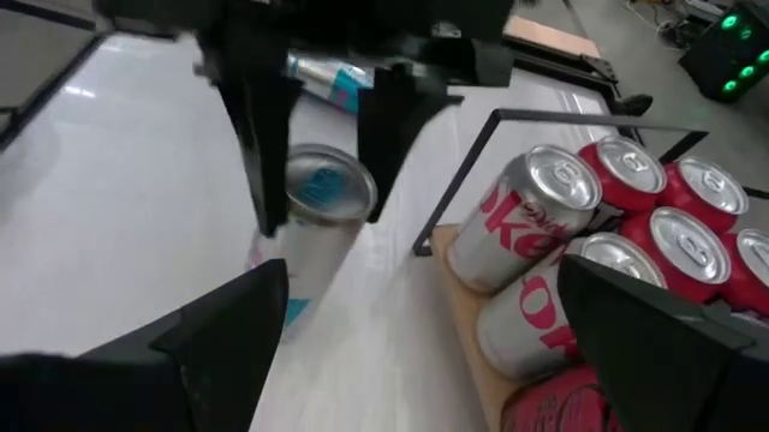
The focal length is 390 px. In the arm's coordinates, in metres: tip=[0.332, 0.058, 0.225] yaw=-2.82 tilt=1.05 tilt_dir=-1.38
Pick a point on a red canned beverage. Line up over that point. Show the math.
Red canned beverage: pixel (703, 191)
Where the gripper would land: (324, 430)
Gap right in the image ≈ 0.244 m
Gap up in the image ≈ 0.137 m
Image right, in the arm's axes = (cos(yaw), sin(yaw)) = (cos(-2.82), sin(-2.82)) = (-0.949, -0.316)
Image up, in the arm's axes = (-sin(yaw), cos(yaw)) = (0.316, -0.949)
Move = gap right × image right + gap up × image up = 0.244 × (-0.949, -0.316) + 0.137 × (0.316, -0.949) = (-0.188, -0.207) m
Goal = tip + move = (0.332, 0.058) + (-0.188, -0.207) = (0.144, -0.149) m
Length of the move = √((-0.188)² + (-0.207)²) = 0.280 m
Lined up to begin with (within 0.02 m)? 0.280 ≥ 0.02, so no
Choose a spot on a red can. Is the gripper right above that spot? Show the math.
Red can: pixel (629, 169)
Where the gripper would land: (324, 430)
Gap right in the image ≈ 0.182 m
Gap up in the image ≈ 0.144 m
Image right, in the arm's axes = (cos(yaw), sin(yaw)) = (cos(-2.82), sin(-2.82)) = (-0.949, -0.316)
Image up, in the arm's axes = (-sin(yaw), cos(yaw)) = (0.316, -0.949)
Move = gap right × image right + gap up × image up = 0.182 × (-0.949, -0.316) + 0.144 × (0.316, -0.949) = (-0.127, -0.194) m
Goal = tip + move = (0.332, 0.058) + (-0.127, -0.194) = (0.205, -0.136) m
Length of the move = √((-0.127)² + (-0.194)²) = 0.232 m
Lined up (within 0.02 m)? 0.232 ≥ 0.02, so no
